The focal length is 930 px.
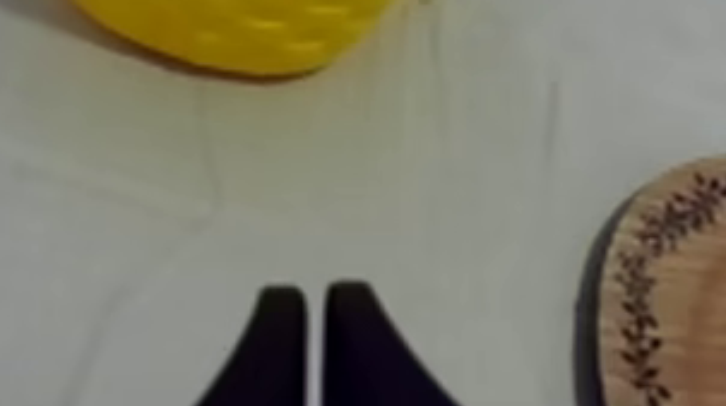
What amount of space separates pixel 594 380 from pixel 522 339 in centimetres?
3.5

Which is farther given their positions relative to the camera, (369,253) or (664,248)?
(664,248)

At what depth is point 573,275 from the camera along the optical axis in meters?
0.408

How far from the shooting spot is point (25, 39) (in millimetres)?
398

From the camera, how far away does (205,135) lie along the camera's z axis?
1.299ft

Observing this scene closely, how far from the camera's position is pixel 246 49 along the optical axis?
401 mm

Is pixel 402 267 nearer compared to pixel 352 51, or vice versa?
pixel 402 267

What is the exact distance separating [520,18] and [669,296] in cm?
20.6

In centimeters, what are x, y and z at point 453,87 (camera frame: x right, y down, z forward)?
(4.6, -5.9, 47.3)

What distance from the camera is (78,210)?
1.140 feet

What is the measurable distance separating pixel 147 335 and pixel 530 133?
231 mm

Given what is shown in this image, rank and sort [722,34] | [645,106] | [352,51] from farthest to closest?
[722,34], [645,106], [352,51]

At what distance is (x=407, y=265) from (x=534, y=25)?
21.7 cm

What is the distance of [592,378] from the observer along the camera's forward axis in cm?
37.1

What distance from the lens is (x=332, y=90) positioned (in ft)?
1.451

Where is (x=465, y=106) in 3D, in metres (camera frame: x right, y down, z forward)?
(0.051, -0.048, 0.465)

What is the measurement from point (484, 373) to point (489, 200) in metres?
0.096

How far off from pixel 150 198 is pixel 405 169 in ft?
0.391

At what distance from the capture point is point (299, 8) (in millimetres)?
382

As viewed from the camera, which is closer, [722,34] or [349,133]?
[349,133]

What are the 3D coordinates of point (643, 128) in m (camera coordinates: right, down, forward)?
(0.157, -0.040, 0.502)

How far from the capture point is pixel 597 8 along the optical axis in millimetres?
572

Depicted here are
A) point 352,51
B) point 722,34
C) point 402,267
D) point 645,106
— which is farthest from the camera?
point 722,34
